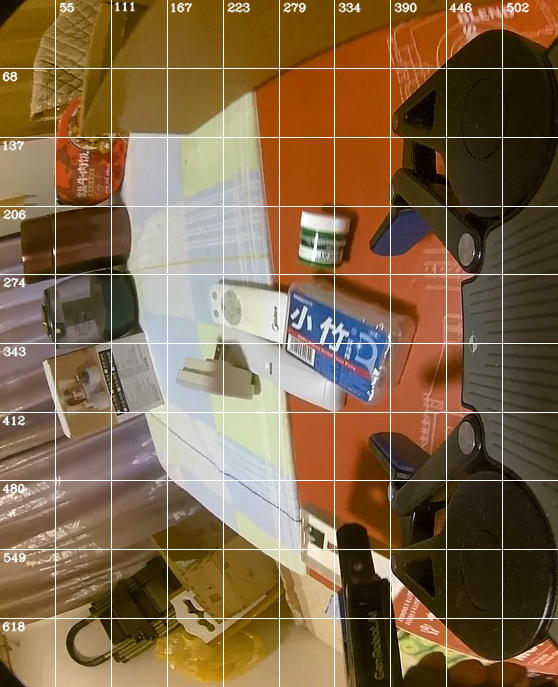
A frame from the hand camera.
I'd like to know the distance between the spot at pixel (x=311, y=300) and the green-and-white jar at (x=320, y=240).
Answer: Somewhere around 3.8 cm.
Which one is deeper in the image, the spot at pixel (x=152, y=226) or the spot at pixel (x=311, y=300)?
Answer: The spot at pixel (x=152, y=226), it's more distant.
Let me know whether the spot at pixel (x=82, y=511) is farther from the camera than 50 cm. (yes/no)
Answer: yes
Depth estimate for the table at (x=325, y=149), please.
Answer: 19.4 cm.
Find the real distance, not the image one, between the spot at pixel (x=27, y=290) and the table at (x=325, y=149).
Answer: roughly 133.5 cm
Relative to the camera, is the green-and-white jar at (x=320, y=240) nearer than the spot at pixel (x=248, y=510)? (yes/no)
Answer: yes
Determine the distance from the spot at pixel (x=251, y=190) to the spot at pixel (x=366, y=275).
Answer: Just about 13.0 cm.
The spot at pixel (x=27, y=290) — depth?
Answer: Close to 93.9 cm.
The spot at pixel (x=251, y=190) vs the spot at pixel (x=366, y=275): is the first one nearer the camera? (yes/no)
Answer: no
